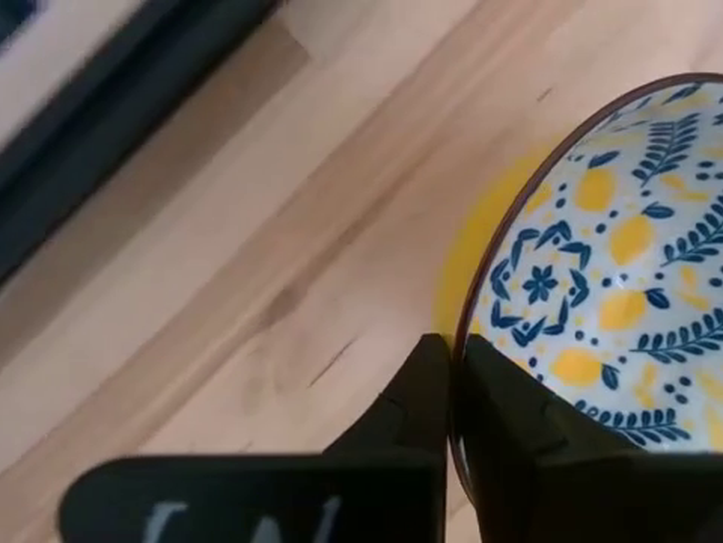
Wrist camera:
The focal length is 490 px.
Give me the depth of the spot at (x=24, y=312). Measure in cm. Round it. Write numbers in words.
seventeen centimetres
Give me the depth of the spot at (x=320, y=171). Measure in cm. Round it. Write numbers in words.
seventeen centimetres
Give me the depth of the spot at (x=77, y=275). Measure in cm. Round it. Write numbers in words.
seventeen centimetres
Give me the depth of the spot at (x=707, y=195). Measure in cm. Round it. Write numbers in words.
fourteen centimetres
